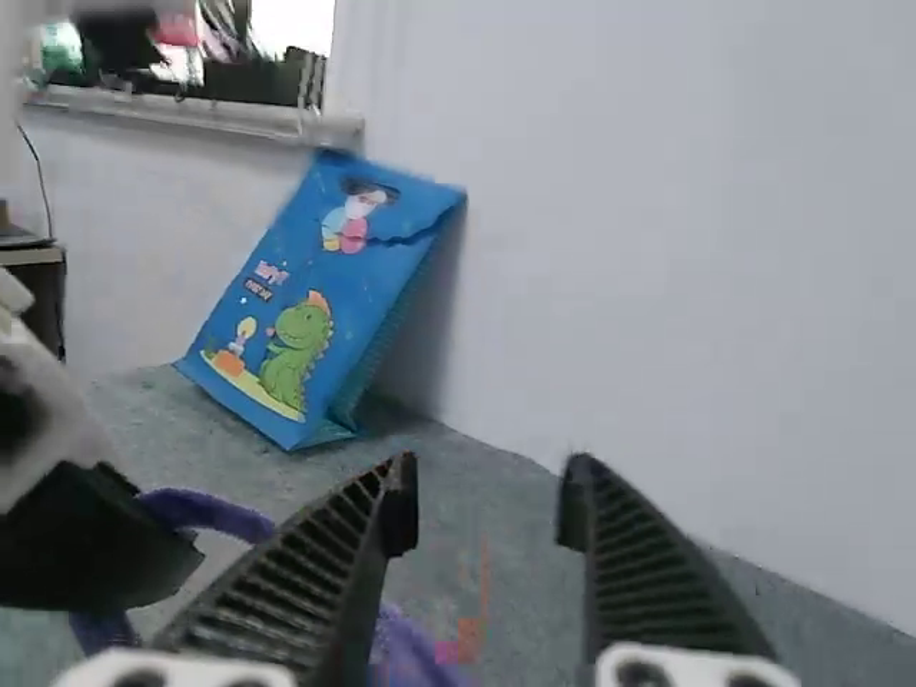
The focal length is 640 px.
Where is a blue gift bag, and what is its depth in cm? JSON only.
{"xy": [288, 349], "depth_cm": 58.2}
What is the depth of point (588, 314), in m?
0.527
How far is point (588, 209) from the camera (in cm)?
52.0
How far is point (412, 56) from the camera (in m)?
0.623
